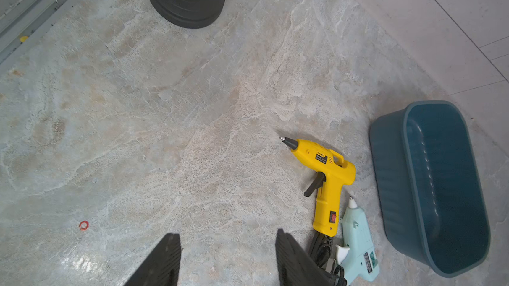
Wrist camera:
To be in line with the black round-based stand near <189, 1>, the fingertips should slide 55mm to the left.
To grasp the glossy yellow plastic glue gun near <337, 172>, the jaws have to slide right.
The white glue gun near <356, 258> sits 296mm from the gripper's fingertips.
